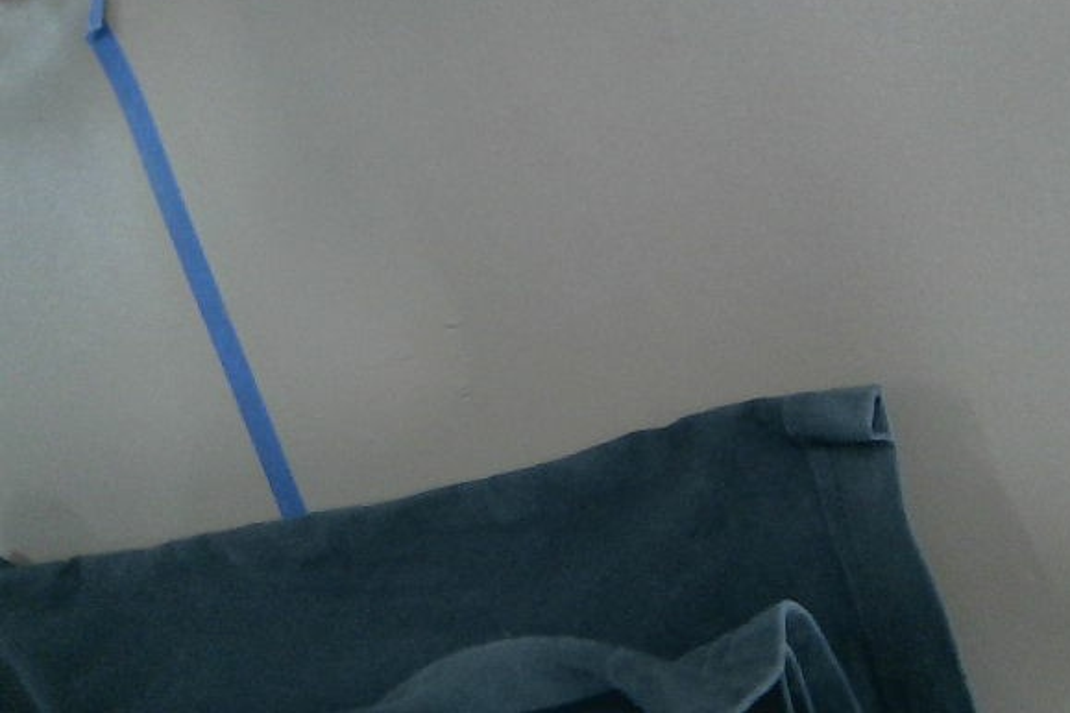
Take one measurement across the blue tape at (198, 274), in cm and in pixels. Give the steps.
True size ≈ 17.8 cm
Opposite edges: (92, 4), (289, 517)
Size in the image = sqrt((289 - 92)^2 + (517 - 4)^2) = 550 px
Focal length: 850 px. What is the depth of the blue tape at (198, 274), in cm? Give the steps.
Depth = focal length * true size / size in the image = 850 * 17.8 / 550 = 27.5 cm
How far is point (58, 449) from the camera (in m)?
0.298
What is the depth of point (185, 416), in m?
0.283
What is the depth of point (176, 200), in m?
0.277
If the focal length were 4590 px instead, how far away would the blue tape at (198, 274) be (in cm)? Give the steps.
Depth = focal length * true size / size in the image = 4590 * 17.8 / 550 = 148.5 cm
